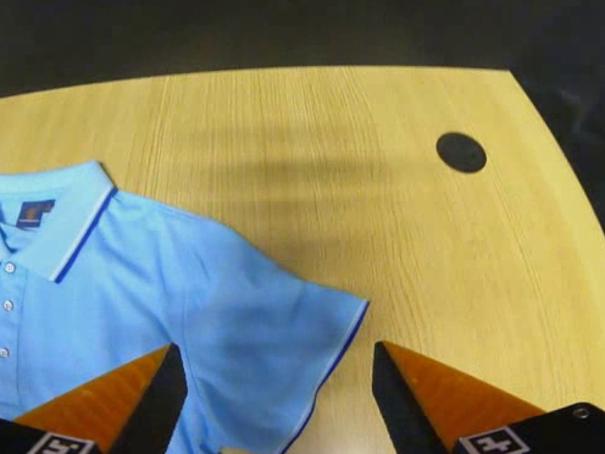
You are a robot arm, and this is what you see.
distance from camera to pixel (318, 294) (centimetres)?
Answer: Roughly 27.6 centimeters.
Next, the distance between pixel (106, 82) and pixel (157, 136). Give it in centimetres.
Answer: approx 11.9 centimeters
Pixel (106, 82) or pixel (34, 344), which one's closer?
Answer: Pixel (34, 344) is closer.
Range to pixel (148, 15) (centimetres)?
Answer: Close to 28.8 centimeters.
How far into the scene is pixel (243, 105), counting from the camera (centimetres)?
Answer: Around 36.9 centimeters.
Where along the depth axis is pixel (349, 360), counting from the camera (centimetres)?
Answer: Looks like 26.1 centimeters.
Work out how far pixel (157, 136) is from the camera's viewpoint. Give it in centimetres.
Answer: 34.4 centimeters.
